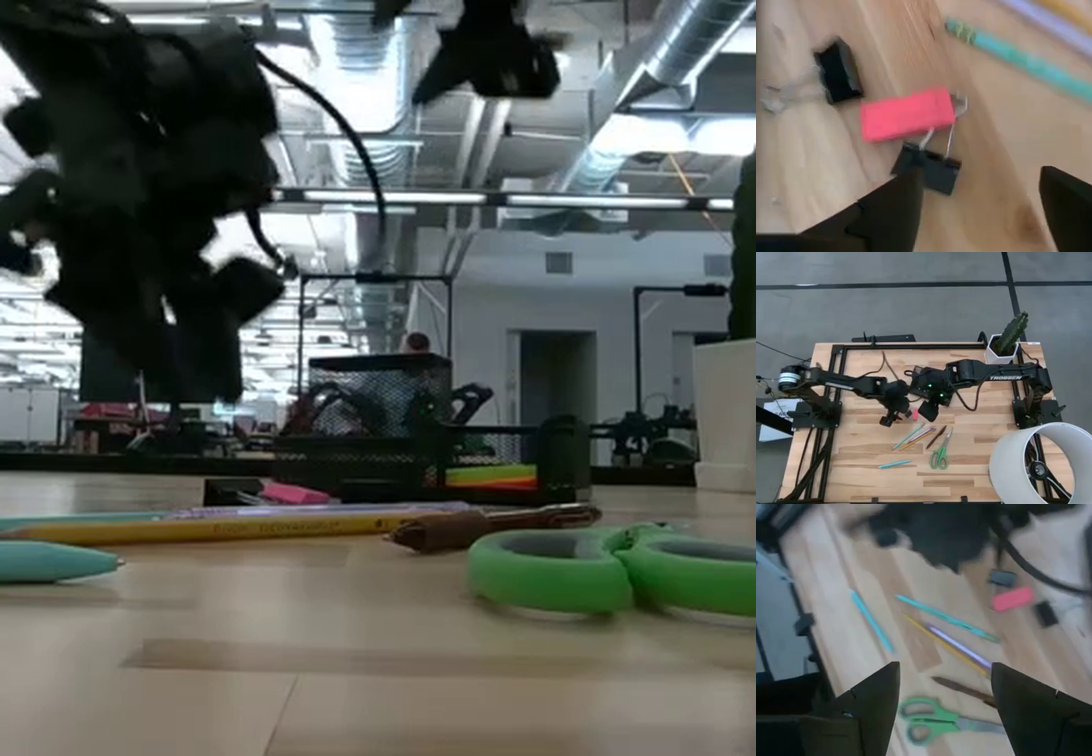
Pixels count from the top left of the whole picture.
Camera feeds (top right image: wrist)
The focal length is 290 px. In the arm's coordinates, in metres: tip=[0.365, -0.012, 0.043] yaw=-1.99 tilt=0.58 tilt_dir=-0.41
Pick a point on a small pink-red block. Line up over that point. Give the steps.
Small pink-red block: pixel (908, 114)
Where the gripper would land: (977, 186)
Error right in the picture: about -0.036 m
Error up in the picture: about 0.037 m
Picture right, in the arm's axes = (cos(yaw), sin(yaw)) = (cos(-1.99), sin(-1.99)) = (-0.407, -0.913)
Picture up, in the arm's axes = (-sin(yaw), cos(yaw)) = (0.913, -0.407)
Move = error right * picture right + error up * picture up = -0.036 * (-0.407, -0.913) + 0.037 * (0.913, -0.407) = (0.048, 0.018) m
New position = tip + move = (0.365, -0.012) + (0.048, 0.018) = (0.413, 0.006) m
Distance to move = sqrt(0.048^2 + 0.018^2) = 0.051 m
Lined up to begin with (within 0.02 m)? 0.051 >= 0.02, so no
